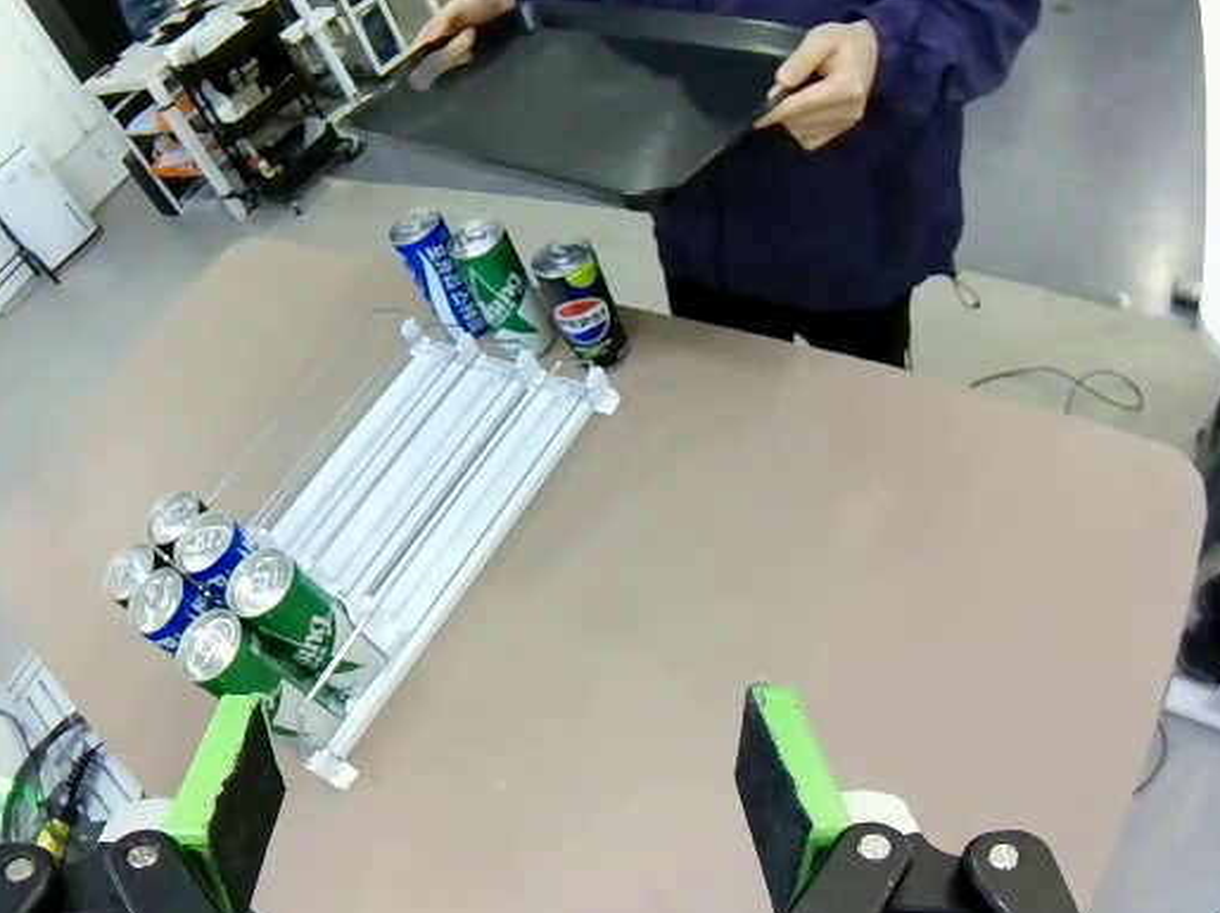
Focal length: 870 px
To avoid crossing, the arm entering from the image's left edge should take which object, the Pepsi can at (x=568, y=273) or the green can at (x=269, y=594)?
The green can
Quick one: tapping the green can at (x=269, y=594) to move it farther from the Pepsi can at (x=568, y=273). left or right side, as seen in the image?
Right
